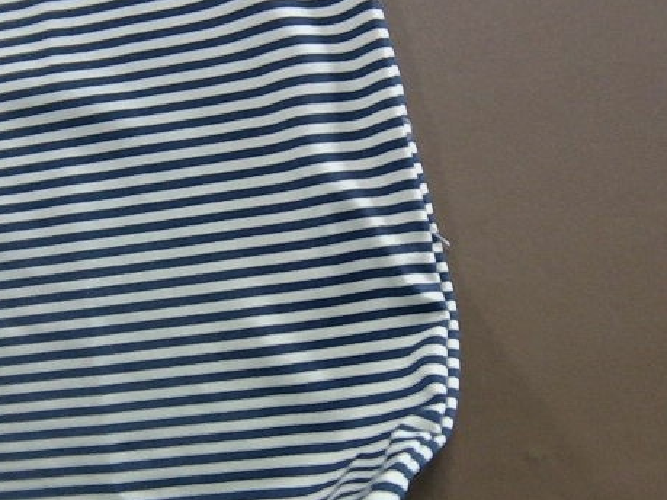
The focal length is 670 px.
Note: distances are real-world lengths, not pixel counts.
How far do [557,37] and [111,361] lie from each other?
17.3cm

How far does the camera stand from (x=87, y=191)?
0.715 ft

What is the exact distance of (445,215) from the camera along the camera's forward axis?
0.209 m

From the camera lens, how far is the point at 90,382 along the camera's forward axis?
0.697 ft

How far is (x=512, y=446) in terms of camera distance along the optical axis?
0.662ft

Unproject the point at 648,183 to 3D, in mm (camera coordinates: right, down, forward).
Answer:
(94, -20, 204)

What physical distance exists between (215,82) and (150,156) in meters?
0.032

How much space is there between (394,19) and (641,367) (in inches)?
5.10

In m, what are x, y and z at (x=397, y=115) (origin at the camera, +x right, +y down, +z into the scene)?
(0.020, -0.041, 0.207)

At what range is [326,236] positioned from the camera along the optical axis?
0.209 metres

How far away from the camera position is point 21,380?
215 mm

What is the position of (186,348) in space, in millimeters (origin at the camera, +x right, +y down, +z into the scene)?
(-46, 31, 211)

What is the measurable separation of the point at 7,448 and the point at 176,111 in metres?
0.122

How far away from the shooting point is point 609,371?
20.1cm

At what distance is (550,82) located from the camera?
209mm

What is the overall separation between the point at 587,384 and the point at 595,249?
0.040 meters

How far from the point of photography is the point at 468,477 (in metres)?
0.202

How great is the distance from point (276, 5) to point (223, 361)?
11.5 centimetres
